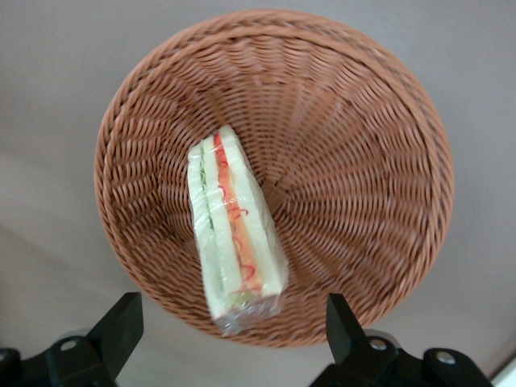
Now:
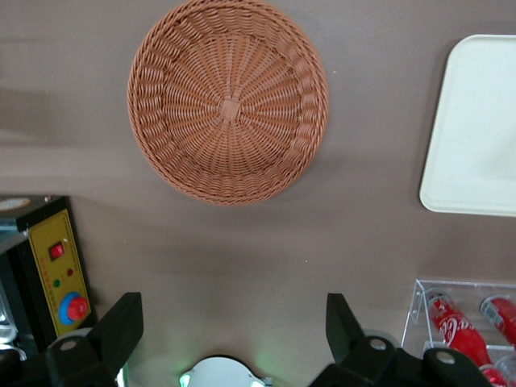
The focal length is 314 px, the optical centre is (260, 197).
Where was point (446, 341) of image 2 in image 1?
out of view
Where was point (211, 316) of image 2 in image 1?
out of view
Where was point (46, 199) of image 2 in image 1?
out of view
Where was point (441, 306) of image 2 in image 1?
out of view
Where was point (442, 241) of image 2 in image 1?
out of view
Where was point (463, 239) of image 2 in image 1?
out of view
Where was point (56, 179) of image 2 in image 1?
out of view
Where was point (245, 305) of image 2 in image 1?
out of view
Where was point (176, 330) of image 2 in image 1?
out of view
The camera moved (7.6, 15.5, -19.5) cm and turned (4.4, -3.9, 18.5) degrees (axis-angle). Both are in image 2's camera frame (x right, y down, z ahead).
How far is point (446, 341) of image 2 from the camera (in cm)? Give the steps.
Match in image 1: out of view, so can't triangulate
Depth by eye ≈ 49.2 cm
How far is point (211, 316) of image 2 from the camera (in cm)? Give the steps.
Match in image 1: out of view, so can't triangulate
Depth by eye ≈ 64.3 cm
